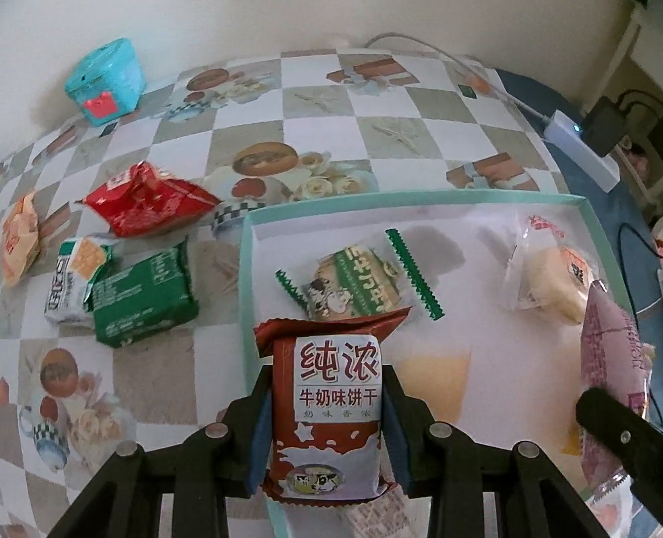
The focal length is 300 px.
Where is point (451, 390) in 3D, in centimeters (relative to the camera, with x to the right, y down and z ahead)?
(6.3, 6.1, 13.9)

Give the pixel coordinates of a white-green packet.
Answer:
(74, 278)

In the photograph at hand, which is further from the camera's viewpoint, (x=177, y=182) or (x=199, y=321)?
(x=199, y=321)

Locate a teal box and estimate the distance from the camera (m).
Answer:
[106, 80], 0.215 m

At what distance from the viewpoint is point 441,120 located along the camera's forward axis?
267mm

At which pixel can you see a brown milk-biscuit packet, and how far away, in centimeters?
(333, 396), 9.6 centimeters

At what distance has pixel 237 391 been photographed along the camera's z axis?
162 millimetres

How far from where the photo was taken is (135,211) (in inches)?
6.52

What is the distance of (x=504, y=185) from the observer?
0.768 ft

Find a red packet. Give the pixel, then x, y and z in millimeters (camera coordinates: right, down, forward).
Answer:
(147, 201), at (-115, -45, 162)

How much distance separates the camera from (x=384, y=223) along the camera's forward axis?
7.93 inches

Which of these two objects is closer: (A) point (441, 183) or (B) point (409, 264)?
(B) point (409, 264)

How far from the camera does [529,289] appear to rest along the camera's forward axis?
16.1 centimetres

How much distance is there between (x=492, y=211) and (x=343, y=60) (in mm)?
248

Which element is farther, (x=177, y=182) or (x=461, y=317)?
(x=461, y=317)

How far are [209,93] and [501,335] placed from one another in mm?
364

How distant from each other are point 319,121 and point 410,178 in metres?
0.100

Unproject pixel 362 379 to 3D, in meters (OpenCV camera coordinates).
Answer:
(0.011, 0.037, 0.098)

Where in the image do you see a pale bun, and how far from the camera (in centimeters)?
[550, 278], 15.4 centimeters

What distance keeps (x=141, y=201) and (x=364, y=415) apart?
178 millimetres

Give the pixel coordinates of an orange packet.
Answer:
(19, 238)

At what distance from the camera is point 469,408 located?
158 millimetres

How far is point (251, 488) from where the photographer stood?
6.1cm
